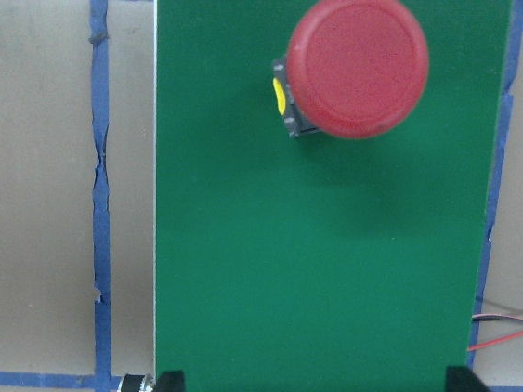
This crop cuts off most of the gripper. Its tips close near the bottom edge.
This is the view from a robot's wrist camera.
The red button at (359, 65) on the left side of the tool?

No

